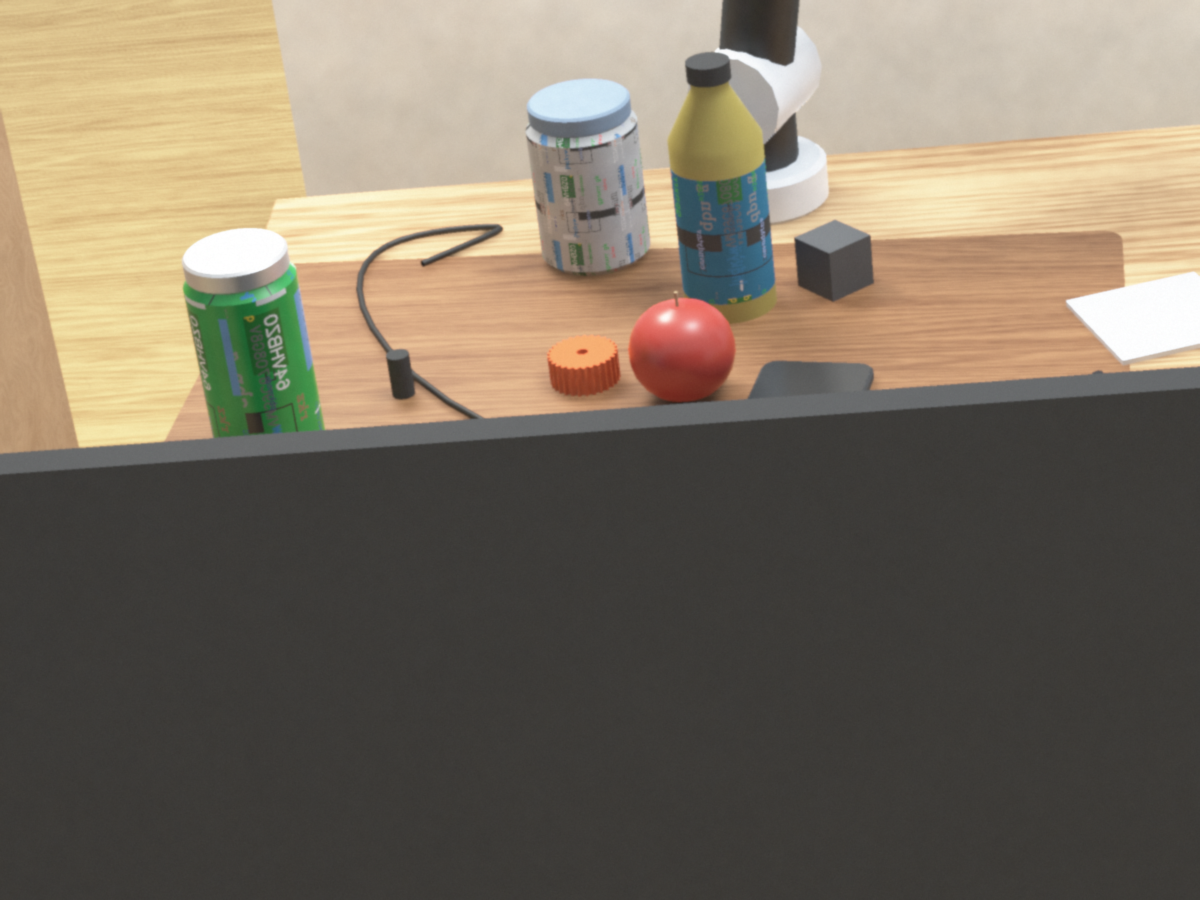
How far away does the bottle located at (721, 196) sit from the point where this was shot? Measure in centimeters.
189 centimetres.
From this vantage point, how far off is the gear located at (584, 365)? Measure in centimeters.
186 centimetres.
Which one is more distant from the lens: the surface at (801, 85) or the surface at (661, 165)?
The surface at (661, 165).
What's the z-distance of the surface at (642, 219) from the camera? Measure in centimeters.
202 centimetres.
